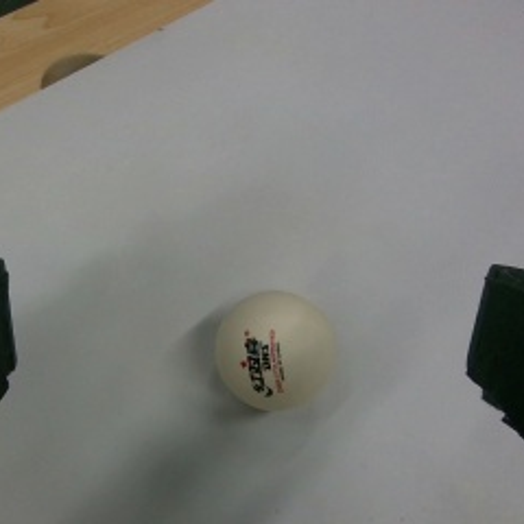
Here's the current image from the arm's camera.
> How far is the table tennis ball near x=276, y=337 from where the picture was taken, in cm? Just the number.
14.4
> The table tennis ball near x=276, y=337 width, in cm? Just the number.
3.8
